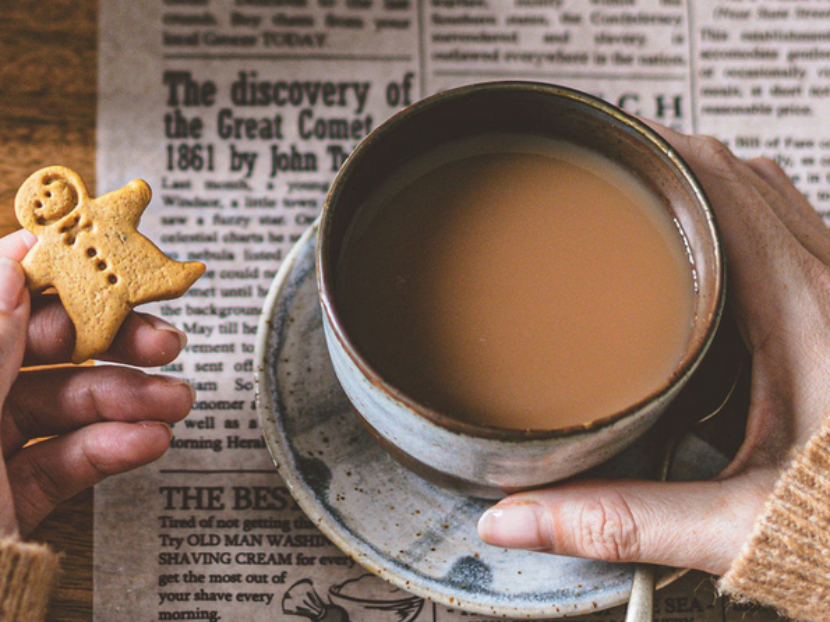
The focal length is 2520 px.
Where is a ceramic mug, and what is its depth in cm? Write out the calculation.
Location: (483, 442)
Opposite edges: (461, 490), (557, 84)
Span in the image = sqrt((557 - 461)**2 + (490 - 84)**2) = 417 px
True span ~ 10.2 cm
Depth = focal length * true span / span in the image = 2520 * 10.2 / 417 = 61.6 cm
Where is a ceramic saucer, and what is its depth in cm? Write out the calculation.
Location: (406, 499)
Opposite edges: (255, 366), (607, 607)
Span in the image = sqrt((607 - 255)**2 + (607 - 366)**2) = 427 px
True span ~ 11.0 cm
Depth = focal length * true span / span in the image = 2520 * 11.0 / 427 = 64.9 cm
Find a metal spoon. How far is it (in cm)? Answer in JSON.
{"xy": [639, 610], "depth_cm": 63.6}
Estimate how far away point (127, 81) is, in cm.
71.9
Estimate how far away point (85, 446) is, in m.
0.652
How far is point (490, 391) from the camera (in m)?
0.621
